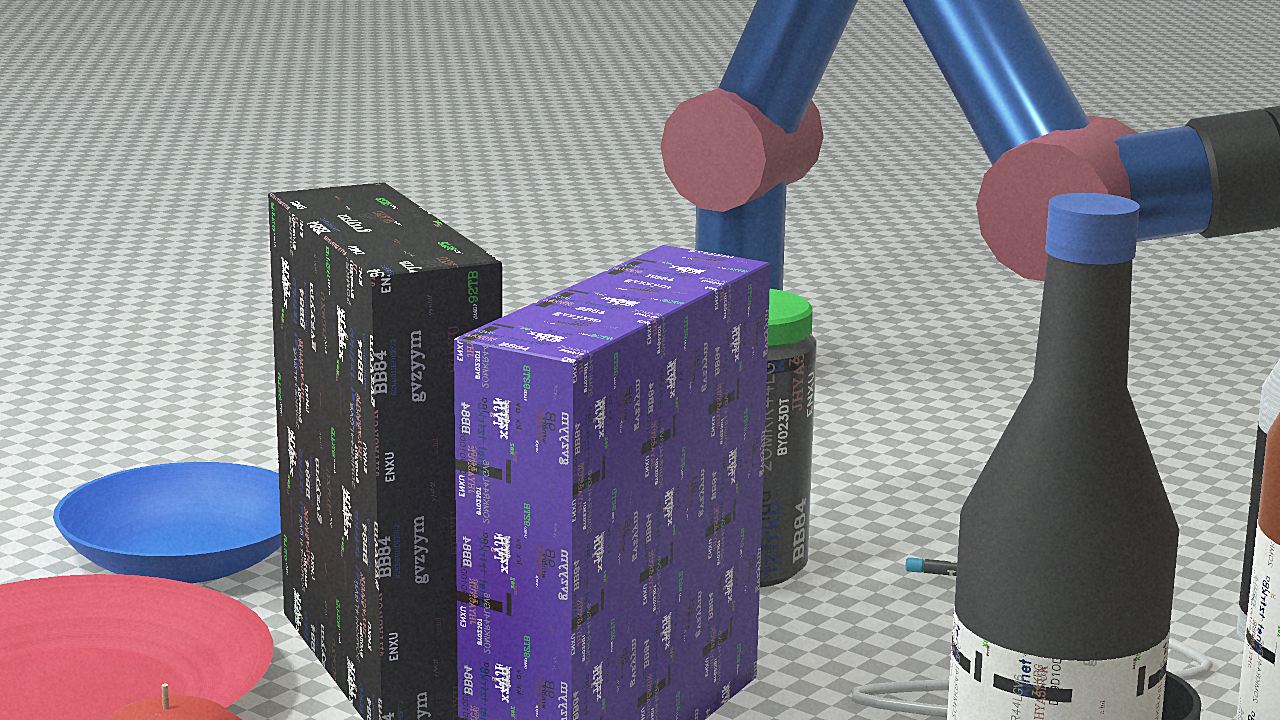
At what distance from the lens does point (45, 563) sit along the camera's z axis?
121.4 cm

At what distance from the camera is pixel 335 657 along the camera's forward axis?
1.08 metres

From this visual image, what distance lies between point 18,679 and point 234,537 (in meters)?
0.19

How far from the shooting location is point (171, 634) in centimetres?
110.8

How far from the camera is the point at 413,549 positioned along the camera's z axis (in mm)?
1001

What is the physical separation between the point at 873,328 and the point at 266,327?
0.44 m

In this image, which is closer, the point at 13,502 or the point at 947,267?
the point at 13,502

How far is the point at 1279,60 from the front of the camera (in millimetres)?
2667

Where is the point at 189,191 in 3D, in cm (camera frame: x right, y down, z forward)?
(-39.6, -14.8, 199.2)

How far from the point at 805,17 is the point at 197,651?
0.57m

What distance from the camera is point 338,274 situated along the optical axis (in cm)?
99.8

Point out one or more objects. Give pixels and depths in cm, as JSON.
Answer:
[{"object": "box", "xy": [613, 494], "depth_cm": 93.6}, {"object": "bottle", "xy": [1069, 509], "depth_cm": 76.5}]

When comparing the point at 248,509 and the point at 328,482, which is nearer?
the point at 328,482

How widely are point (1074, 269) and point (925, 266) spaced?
1043 mm

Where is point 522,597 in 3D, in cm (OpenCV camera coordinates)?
(-4.8, 9.8, 93.3)

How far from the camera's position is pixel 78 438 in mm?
1397

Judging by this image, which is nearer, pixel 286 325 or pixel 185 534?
pixel 286 325

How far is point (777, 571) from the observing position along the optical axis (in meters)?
1.19
